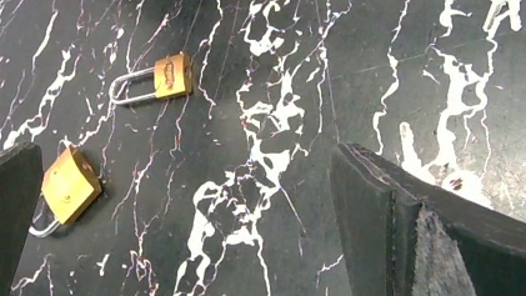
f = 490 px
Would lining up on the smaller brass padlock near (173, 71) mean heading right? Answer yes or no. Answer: no
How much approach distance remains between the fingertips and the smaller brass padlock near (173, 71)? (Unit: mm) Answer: approximately 160 mm
